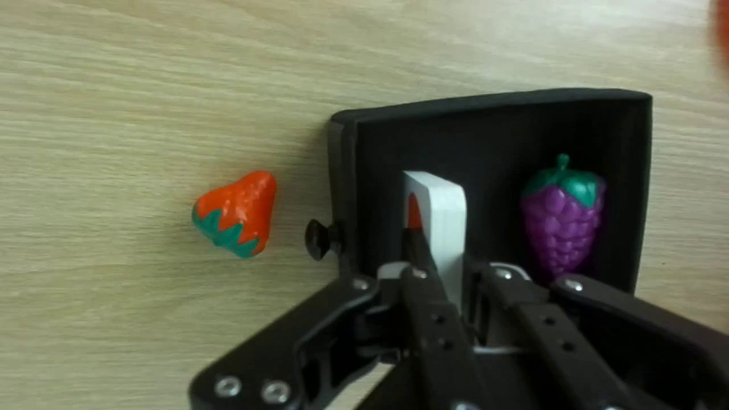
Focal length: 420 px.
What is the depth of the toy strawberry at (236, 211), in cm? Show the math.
Physical span ≈ 4.1 cm
Opposite edges: (194, 205), (271, 217)
Span in the image = sqrt((271 - 194)^2 + (217 - 205)^2) = 78 px
Depth = focal length * physical span / span in the image = 420 * 4.1 / 78 = 22.1 cm
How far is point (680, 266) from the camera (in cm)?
34.0
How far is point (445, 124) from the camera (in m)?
0.26
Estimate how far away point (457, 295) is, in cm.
15.5
